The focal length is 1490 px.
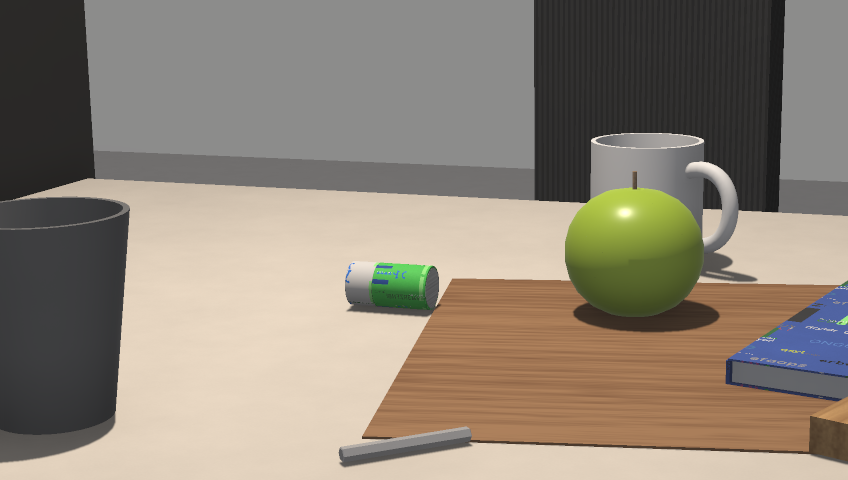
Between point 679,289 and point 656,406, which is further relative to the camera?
point 679,289

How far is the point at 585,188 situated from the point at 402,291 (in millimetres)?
1496

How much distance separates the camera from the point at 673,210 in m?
0.824

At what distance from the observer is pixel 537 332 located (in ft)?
2.691

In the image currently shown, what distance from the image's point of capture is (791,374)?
2.314ft

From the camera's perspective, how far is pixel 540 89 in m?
2.326

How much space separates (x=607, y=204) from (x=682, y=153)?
0.129 metres

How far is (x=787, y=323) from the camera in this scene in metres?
0.780

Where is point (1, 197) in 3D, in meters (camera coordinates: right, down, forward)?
(-0.354, -0.036, 1.252)

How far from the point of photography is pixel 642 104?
2273 mm

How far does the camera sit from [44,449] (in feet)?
2.137

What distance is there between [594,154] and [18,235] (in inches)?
16.95

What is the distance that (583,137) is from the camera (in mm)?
2317

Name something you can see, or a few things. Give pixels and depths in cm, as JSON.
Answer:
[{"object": "battery", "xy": [392, 285], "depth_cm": 86.5}, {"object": "cup", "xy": [60, 312], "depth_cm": 65.5}]

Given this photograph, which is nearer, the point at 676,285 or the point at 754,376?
the point at 754,376

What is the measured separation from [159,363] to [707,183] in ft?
5.233

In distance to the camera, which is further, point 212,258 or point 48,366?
point 212,258

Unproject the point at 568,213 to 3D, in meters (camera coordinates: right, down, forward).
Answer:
(0.112, -0.021, 1.164)
